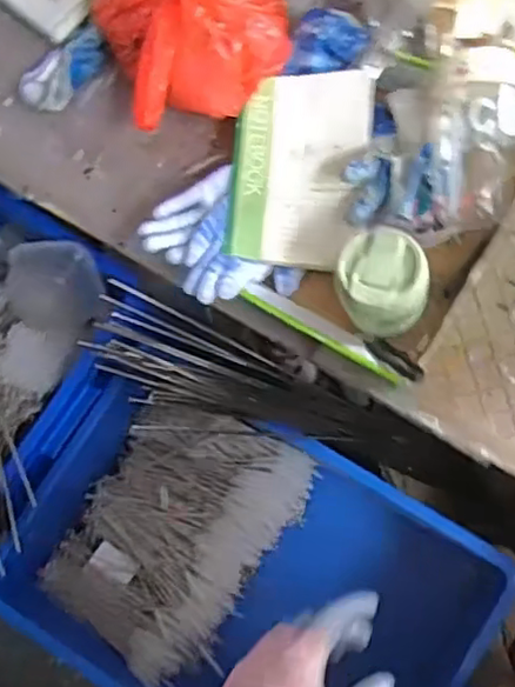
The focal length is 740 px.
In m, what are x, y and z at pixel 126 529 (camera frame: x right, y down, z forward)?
(-0.187, 0.267, 1.057)

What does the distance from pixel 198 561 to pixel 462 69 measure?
70.2 centimetres

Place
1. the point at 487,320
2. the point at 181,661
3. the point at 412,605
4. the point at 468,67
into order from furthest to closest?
the point at 412,605 → the point at 181,661 → the point at 487,320 → the point at 468,67

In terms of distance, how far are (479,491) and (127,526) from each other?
59.6cm

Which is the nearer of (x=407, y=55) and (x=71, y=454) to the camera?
(x=407, y=55)

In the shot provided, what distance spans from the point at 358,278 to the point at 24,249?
508mm

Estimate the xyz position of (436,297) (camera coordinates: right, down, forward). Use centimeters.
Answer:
(17.2, -4.4, 70.6)

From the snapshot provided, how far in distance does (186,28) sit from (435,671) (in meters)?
0.938

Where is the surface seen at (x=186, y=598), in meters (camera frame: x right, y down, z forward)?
(-0.099, 0.353, 1.011)

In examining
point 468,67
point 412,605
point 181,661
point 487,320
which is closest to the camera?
point 468,67

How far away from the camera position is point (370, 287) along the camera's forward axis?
62.9cm

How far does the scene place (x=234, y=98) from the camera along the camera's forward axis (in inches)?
30.34

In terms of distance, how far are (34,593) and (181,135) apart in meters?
0.665

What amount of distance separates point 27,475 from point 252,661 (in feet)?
1.842

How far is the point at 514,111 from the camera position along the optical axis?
672 millimetres

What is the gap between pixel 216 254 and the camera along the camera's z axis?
73.9cm

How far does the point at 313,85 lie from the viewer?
761mm

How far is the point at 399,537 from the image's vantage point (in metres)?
1.125

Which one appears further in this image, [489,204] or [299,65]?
[299,65]

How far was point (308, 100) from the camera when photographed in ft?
2.508

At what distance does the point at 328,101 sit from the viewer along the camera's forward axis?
0.760 metres

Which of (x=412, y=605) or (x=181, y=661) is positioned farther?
(x=412, y=605)

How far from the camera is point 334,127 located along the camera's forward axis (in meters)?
0.759
